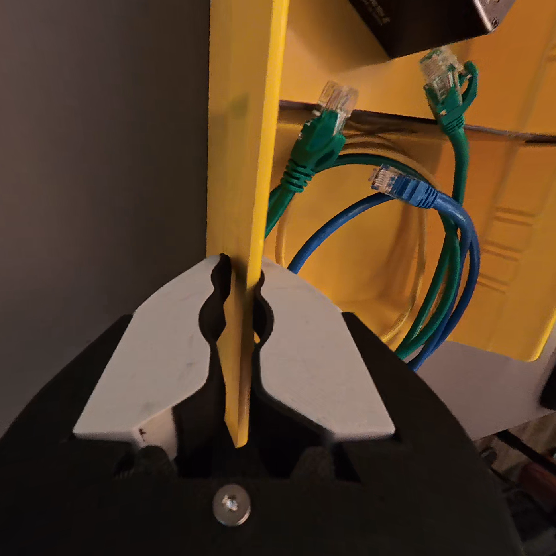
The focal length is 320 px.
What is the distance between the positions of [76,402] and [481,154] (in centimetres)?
26.9

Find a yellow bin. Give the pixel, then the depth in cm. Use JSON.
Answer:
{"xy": [248, 64], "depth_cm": 10.3}

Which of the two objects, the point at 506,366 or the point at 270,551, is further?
the point at 506,366

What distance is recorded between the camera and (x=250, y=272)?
0.373ft

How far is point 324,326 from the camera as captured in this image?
0.302 feet

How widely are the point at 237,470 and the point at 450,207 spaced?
9.78 inches

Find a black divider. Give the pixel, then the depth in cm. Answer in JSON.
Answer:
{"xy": [409, 120], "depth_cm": 17.2}

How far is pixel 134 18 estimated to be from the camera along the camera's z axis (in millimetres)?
146

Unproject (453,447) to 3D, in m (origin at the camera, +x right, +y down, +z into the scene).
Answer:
(0.033, 0.032, 0.065)

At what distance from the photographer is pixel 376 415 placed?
70 mm

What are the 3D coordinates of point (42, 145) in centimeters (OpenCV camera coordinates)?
(-11.5, -6.5, 14.4)

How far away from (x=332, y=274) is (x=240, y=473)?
0.600 feet

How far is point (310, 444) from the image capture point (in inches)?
2.59

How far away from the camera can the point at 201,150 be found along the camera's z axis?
18.1 cm

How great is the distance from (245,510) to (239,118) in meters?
0.112

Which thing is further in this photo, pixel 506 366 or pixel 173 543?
pixel 506 366

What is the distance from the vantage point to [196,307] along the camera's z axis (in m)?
0.095

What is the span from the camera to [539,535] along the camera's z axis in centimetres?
136.0

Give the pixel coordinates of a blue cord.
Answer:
[410, 188]
